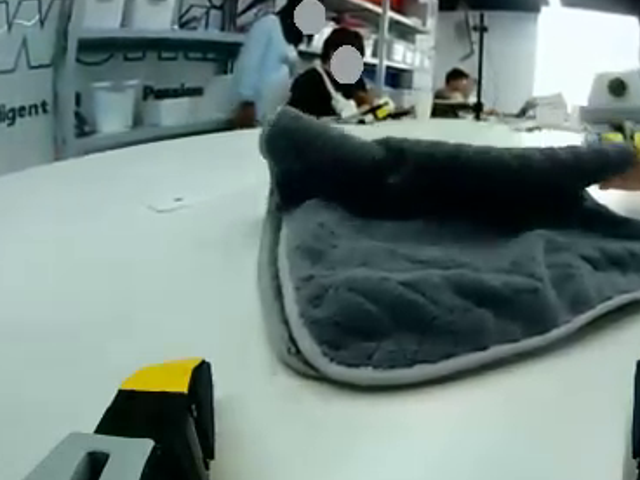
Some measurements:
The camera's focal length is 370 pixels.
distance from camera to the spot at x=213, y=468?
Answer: 10.5cm
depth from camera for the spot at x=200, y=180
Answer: 49.5cm
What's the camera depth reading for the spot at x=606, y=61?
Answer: 380.2cm
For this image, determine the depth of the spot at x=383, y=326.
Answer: 15.4cm
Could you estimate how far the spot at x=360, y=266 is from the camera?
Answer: 19.8cm
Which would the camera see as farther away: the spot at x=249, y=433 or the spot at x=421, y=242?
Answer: The spot at x=421, y=242
